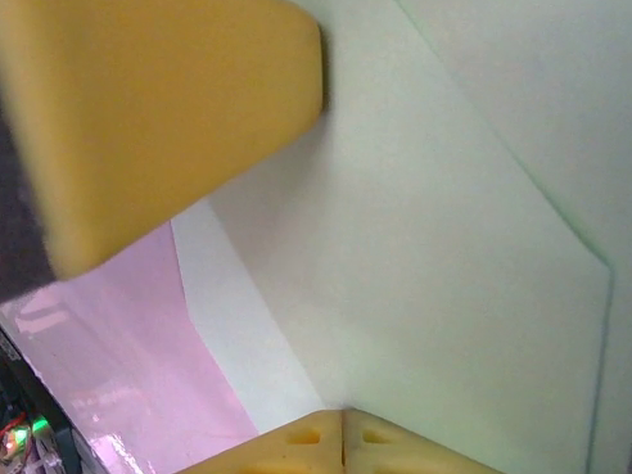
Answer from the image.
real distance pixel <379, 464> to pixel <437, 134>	46 millimetres.
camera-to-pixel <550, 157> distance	51 millimetres.
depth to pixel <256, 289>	101 millimetres.
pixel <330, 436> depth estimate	78 millimetres.
